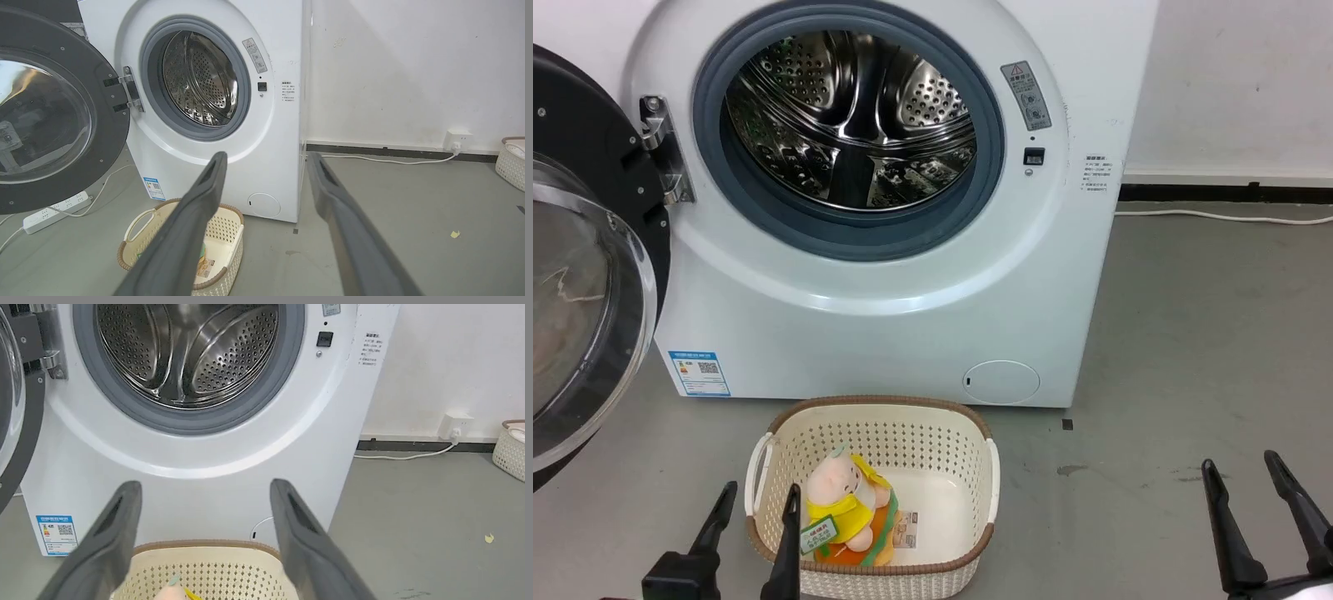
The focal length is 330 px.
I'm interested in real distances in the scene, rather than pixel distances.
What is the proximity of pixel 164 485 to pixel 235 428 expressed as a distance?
166mm

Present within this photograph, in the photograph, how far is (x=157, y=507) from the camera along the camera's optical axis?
59.1 cm

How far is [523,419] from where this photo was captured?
134.9 centimetres

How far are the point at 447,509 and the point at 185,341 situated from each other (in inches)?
35.06

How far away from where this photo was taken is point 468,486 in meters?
1.155

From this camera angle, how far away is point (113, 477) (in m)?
0.542

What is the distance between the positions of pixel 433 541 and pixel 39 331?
3.181 feet

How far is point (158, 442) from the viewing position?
54.8 cm

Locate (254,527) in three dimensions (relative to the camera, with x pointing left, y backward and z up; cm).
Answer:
(1.9, -66.3, -15.7)

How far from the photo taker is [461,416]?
1.286 metres

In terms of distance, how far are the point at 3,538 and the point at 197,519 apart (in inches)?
19.10

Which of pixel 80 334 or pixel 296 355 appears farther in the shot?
pixel 296 355

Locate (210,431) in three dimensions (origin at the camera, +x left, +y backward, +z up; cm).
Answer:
(9.3, -56.1, 3.5)

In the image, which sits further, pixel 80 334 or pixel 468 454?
pixel 468 454

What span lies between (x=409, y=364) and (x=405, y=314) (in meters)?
0.164

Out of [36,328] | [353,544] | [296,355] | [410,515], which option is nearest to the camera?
[36,328]

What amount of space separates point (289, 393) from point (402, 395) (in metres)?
0.796

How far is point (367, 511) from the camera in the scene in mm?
966

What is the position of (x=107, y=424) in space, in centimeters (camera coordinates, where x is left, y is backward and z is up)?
(26.1, -51.6, 4.8)

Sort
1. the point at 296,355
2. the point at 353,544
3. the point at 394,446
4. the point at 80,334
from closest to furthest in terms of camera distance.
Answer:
the point at 80,334, the point at 296,355, the point at 353,544, the point at 394,446

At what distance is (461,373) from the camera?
121.1cm

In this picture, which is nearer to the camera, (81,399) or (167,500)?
(81,399)

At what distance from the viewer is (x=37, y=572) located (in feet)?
1.970
